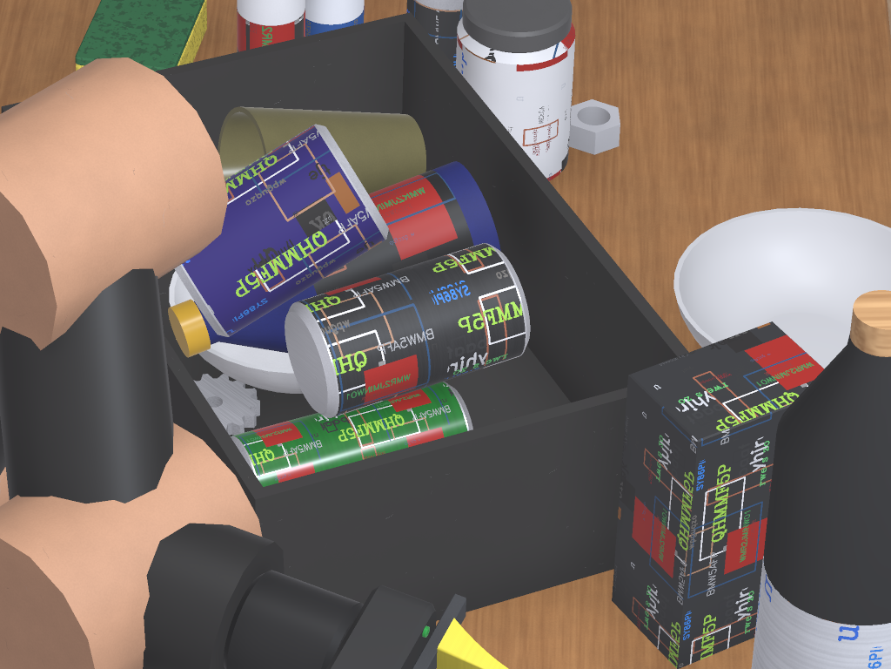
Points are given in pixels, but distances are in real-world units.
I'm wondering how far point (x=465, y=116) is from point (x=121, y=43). Around 0.29 m.
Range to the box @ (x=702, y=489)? I'd say 1.95 m.
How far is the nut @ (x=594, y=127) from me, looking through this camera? 2.39 m or so.
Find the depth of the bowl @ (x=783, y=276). Looks like 2.28 m.
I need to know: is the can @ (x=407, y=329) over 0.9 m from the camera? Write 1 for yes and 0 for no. 1
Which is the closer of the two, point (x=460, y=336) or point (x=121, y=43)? Point (x=460, y=336) sits closer.
